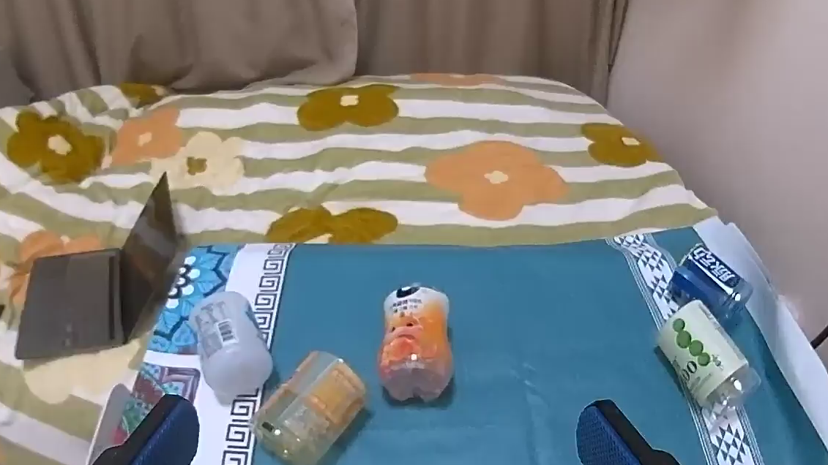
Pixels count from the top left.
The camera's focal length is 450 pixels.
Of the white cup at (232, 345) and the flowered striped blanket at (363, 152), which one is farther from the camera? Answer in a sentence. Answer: Of the flowered striped blanket and the white cup at (232, 345), the more distant from the viewpoint is the flowered striped blanket.
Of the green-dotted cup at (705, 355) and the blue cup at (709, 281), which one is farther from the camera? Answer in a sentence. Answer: Of the blue cup at (709, 281) and the green-dotted cup at (705, 355), the more distant from the viewpoint is the blue cup.
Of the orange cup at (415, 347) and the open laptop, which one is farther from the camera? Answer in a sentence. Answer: Of the open laptop and the orange cup at (415, 347), the more distant from the viewpoint is the open laptop.
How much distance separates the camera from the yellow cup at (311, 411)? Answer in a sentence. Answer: The yellow cup at (311, 411) appears at a camera distance of 31 centimeters.
